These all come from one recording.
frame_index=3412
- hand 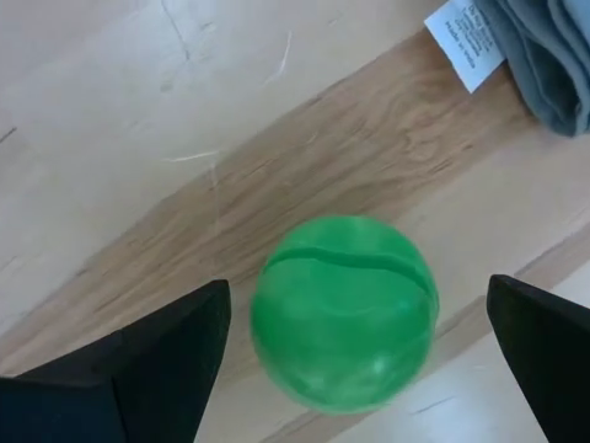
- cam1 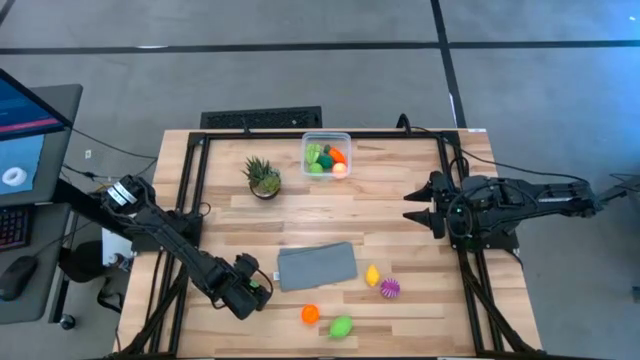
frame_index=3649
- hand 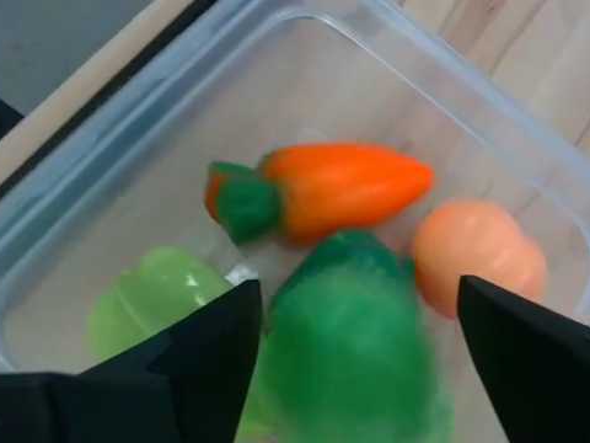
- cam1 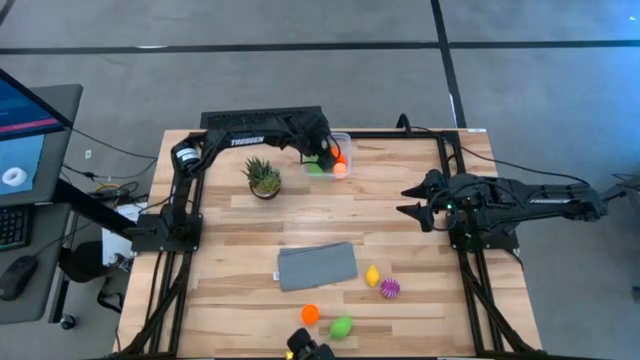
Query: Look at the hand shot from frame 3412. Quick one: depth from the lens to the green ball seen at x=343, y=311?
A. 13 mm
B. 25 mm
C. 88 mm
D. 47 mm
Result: C
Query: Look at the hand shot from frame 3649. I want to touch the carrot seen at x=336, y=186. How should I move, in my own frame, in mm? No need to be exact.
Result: 5 mm to the left, 19 mm up, 44 mm forward
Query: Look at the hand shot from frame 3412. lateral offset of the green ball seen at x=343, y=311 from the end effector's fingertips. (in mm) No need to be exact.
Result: 5 mm to the left
